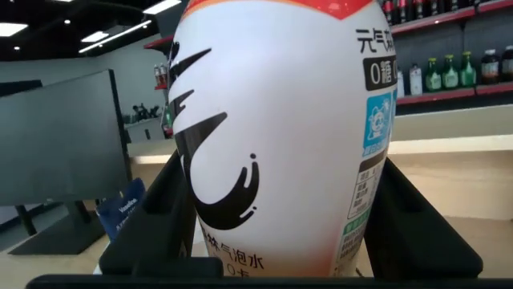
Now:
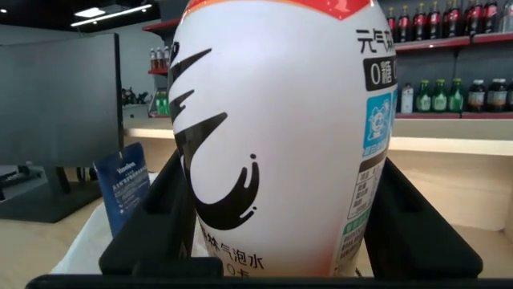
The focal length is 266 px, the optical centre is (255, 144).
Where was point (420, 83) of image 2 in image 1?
[427, 62]
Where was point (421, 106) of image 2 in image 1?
[431, 85]
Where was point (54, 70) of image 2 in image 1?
[60, 110]
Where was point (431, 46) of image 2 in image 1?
[436, 21]
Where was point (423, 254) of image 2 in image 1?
on the gripper
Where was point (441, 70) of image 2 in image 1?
[448, 45]
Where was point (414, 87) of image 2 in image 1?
[422, 66]
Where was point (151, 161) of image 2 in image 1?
hidden
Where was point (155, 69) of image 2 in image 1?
[160, 84]
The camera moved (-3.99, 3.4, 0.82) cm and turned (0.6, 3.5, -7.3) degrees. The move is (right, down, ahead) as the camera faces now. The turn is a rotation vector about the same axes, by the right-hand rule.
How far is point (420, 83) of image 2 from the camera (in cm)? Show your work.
In image 1: (427, 62)
Lens distortion: small
With the camera's turn undone = (427, 62) rotated by (-0.6, -3.5, 7.3) degrees = (413, 89)
Disparity in x = 413 − 420 = -7 px, too small to triangulate
Depth ≈ 175.1 cm
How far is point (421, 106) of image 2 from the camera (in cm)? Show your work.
In image 1: (431, 85)
Lens distortion: small
With the camera's turn undone = (431, 85) rotated by (-0.6, -3.5, 7.3) degrees = (414, 111)
Disparity in x = 414 − 421 = -7 px, too small to triangulate
Depth ≈ 169.3 cm
